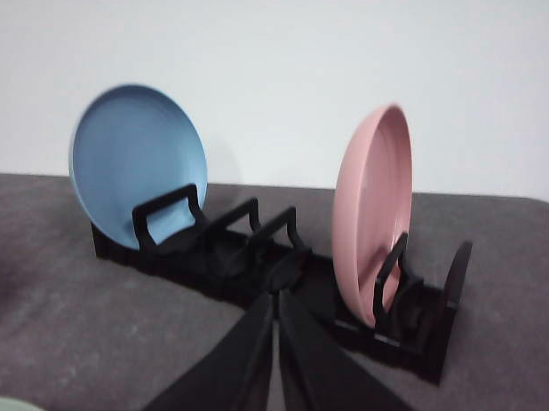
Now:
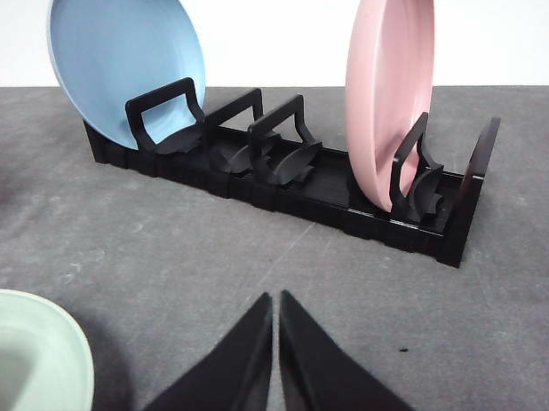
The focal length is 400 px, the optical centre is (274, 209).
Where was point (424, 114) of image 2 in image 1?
[403, 234]
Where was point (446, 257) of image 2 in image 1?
[426, 376]
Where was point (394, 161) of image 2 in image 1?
[377, 281]
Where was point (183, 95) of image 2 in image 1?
[185, 198]
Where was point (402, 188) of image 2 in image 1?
[385, 302]
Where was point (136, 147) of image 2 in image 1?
[138, 248]
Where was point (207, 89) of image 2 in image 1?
[207, 187]
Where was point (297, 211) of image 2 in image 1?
hidden
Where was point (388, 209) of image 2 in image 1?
[372, 326]
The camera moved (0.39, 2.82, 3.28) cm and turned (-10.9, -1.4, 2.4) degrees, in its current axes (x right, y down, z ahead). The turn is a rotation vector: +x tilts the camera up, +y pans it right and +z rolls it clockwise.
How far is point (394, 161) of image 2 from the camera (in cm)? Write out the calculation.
In image 1: (377, 281)
Lens distortion: small
With the camera's turn undone = (377, 281) rotated by (10.9, 1.4, -2.4) degrees = (387, 200)
Disparity in y = 200 - 161 = 39 px
Pixels from centre = 200 - 209 = -9 px
Depth = (focal length × move down - pixels from centre × move ahead) / disparity = (400 × 2.82 - (-9) × 3.28) / 39 = (1128 - (-29.52)) / 39 = 1157.52 / 39 = 29.7 cm
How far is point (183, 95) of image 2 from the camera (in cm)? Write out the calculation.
In image 1: (185, 198)
Lens distortion: small
With the camera's turn undone = (185, 198) rotated by (10.9, 1.4, -2.4) degrees = (191, 124)
Disparity in y = 124 - 95 = 29 px
Pixels from centre = 124 - 209 = -85 px
Depth = (focal length × move down - pixels from centre × move ahead) / disparity = (400 × 2.82 - (-85) × 3.28) / 29 = (1128 - (-278.8)) / 29 = 1406.8 / 29 = 48.5 cm
